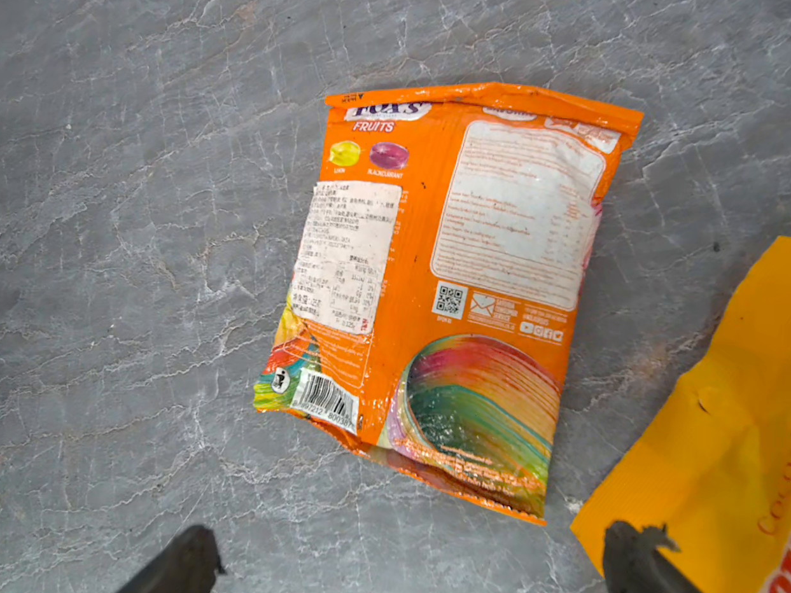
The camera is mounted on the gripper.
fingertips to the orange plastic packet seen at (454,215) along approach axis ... 102 mm
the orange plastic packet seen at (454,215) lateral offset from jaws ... 21 mm right
